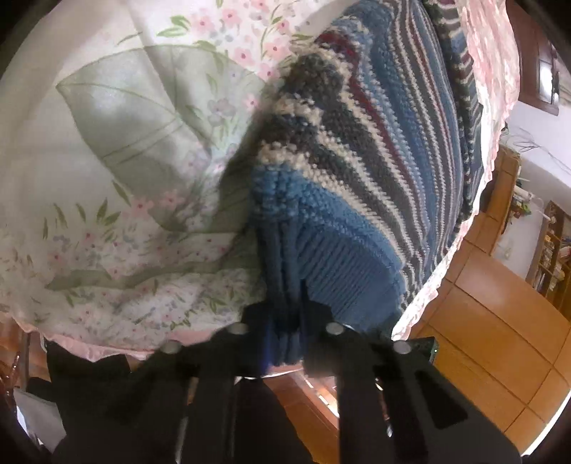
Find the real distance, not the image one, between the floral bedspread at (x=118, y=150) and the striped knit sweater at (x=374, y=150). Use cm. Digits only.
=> 13.0
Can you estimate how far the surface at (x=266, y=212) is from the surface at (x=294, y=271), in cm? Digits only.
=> 3.2
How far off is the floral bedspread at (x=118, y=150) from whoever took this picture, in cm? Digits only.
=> 5.2
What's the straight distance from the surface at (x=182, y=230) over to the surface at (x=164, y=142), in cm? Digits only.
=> 3.8
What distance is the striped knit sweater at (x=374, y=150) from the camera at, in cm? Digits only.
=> 11.9
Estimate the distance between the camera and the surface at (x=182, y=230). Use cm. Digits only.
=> 8.6
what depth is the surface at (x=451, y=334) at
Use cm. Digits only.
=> 114.4
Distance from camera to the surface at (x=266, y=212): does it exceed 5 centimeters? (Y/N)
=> Y.
